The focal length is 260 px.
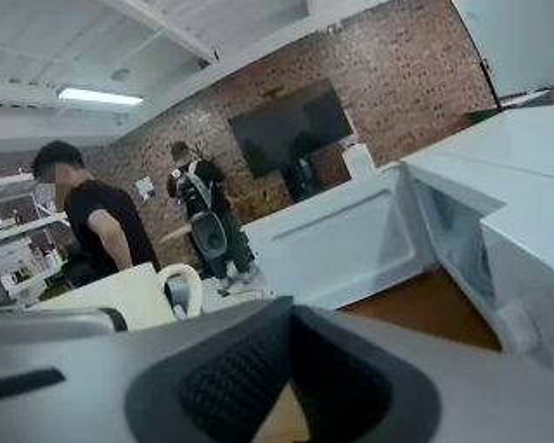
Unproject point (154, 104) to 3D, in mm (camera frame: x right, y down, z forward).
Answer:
(-1902, -1708, 3530)

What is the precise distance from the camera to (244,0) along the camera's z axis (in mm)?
2250

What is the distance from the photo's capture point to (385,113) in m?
2.94

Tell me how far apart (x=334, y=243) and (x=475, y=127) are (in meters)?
0.37

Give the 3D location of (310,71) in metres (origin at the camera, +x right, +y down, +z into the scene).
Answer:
(0.427, -1.909, 2.962)

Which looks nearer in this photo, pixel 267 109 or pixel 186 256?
pixel 267 109

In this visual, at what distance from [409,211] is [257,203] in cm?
279.8

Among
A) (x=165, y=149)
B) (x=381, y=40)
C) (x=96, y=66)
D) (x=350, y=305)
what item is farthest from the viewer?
(x=165, y=149)

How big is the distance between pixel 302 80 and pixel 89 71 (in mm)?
2632

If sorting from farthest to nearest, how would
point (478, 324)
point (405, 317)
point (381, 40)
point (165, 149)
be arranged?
point (165, 149), point (381, 40), point (405, 317), point (478, 324)

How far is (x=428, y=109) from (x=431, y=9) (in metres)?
1.44

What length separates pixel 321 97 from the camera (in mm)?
2527

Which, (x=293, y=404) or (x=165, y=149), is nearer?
(x=293, y=404)

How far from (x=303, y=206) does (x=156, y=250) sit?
4333 mm

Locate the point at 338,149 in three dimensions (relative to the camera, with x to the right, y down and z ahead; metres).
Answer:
(0.744, -0.853, 3.007)

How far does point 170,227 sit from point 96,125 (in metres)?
1.97

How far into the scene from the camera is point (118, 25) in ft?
6.08

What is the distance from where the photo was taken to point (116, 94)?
2.44 m

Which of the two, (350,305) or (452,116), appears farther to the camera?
(452,116)

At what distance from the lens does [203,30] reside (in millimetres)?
2539

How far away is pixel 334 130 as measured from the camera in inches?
102.29

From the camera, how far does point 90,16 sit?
1574 mm

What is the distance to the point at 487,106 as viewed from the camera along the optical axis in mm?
2636
